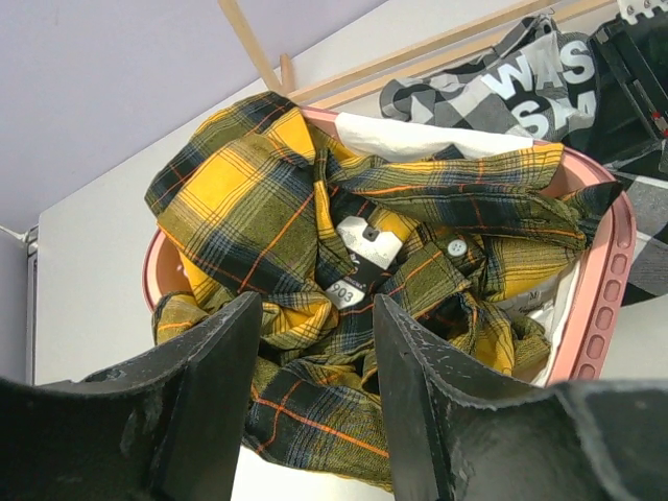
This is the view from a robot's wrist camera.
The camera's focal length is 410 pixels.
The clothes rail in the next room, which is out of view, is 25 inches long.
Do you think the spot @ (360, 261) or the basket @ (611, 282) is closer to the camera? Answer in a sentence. Pretty sure it's the basket.
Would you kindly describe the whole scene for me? A crumpled plaid garment in yellow and dark tones lies in and over the edge of a pink-rimmed container on a pale surface. Two dark gripper fingers reach in from the bottom of the view. Behind the container are wooden bars and a black, grey and white fabric with large letters on it.
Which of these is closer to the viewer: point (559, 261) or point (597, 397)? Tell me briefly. Should be point (597, 397).
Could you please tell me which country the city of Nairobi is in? Kenya.
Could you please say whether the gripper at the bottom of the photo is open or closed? It is open.
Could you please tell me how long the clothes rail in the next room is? 25 inches.
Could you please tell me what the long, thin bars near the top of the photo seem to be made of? They seem to be made of light-coloured wood.
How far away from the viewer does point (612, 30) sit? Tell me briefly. Somewhere near 0.30 m.
